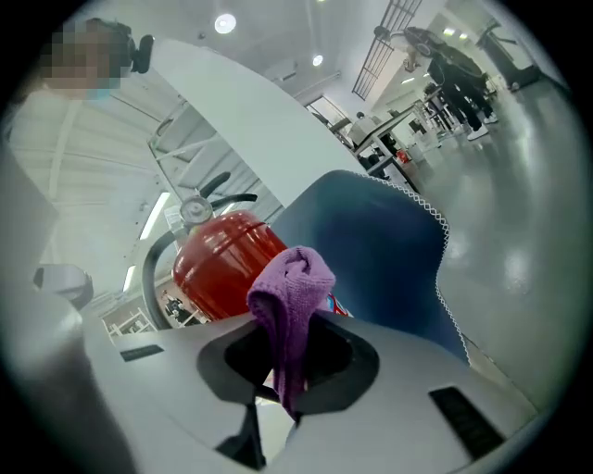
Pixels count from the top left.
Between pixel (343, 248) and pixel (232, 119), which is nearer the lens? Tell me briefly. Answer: That would be pixel (343, 248).
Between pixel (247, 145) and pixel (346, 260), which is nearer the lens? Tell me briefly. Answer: That would be pixel (346, 260).
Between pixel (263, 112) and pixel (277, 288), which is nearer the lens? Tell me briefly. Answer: That would be pixel (277, 288).
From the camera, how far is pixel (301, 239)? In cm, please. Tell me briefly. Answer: I'd estimate 34.4 centimetres.
